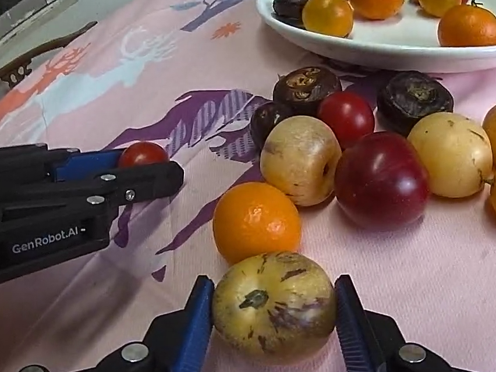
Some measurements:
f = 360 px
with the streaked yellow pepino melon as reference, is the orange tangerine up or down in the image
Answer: up
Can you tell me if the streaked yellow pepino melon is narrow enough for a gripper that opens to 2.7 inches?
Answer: yes
